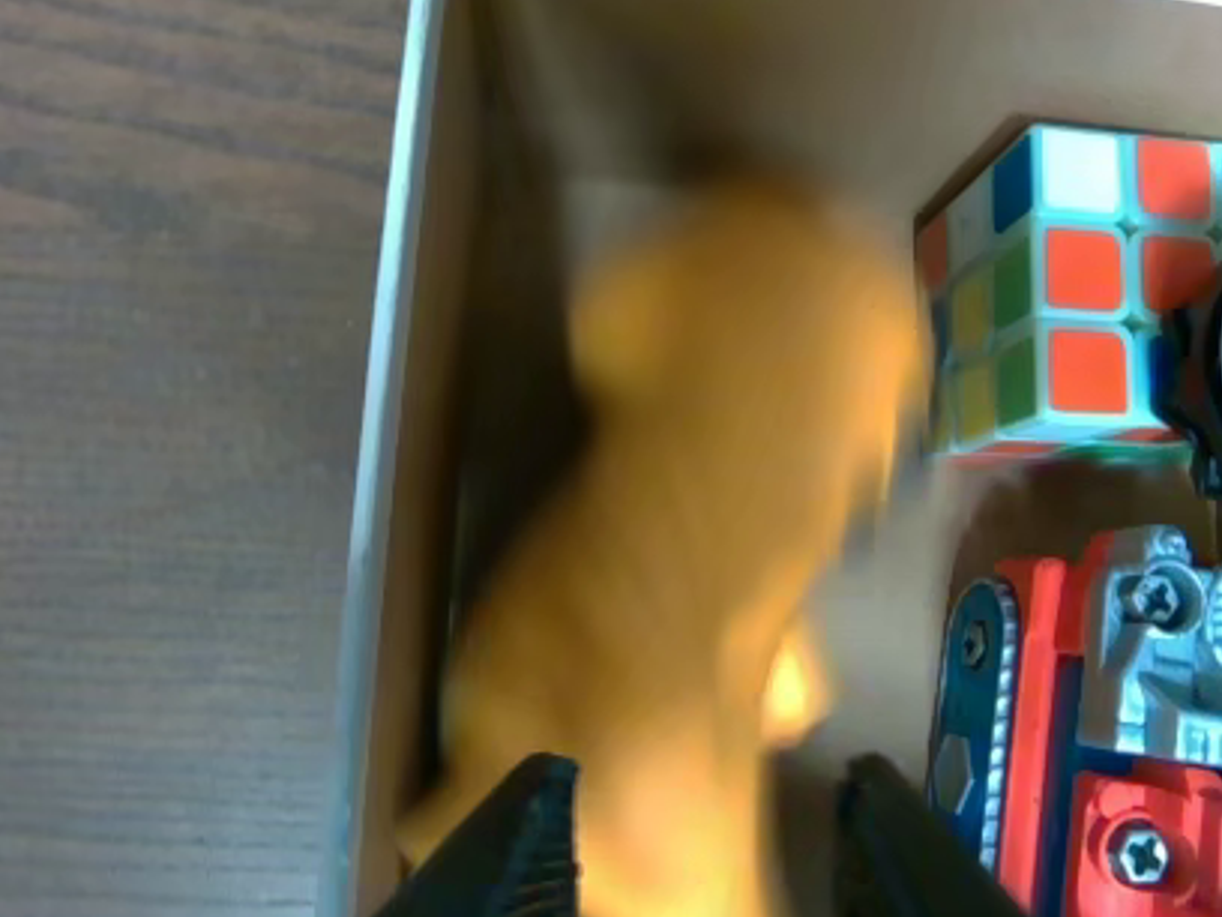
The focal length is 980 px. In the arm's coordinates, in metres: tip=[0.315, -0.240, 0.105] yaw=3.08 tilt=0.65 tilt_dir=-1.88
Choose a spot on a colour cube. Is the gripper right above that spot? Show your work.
Colour cube: pixel (1085, 238)
Going straight down, the gripper lands at: (586, 715)
Gap right in the image: about 0.084 m
Gap up in the image: about 0.088 m
Image right, in the arm's axes = (cos(yaw), sin(yaw)) = (cos(3.08), sin(3.08)) = (-0.998, 0.062)
Image up, in the arm's axes = (-sin(yaw), cos(yaw)) = (-0.062, -0.998)
Move = gap right * image right + gap up * image up = 0.084 * (-0.998, 0.062) + 0.088 * (-0.062, -0.998) = (-0.089, -0.083) m
Goal = tip + move = (0.315, -0.240) + (-0.089, -0.083) = (0.226, -0.323) m
Distance to move = sqrt((-0.089)^2 + (-0.083)^2) = 0.122 m
Lined up (within 0.02 m)? 0.122 >= 0.02, so no
